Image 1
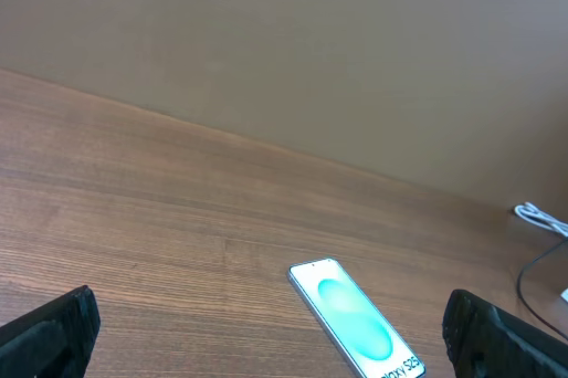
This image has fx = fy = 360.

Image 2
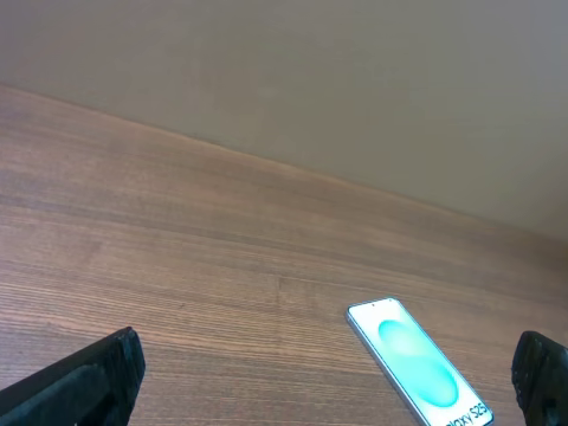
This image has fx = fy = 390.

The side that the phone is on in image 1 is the right.
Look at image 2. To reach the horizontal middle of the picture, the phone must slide left.
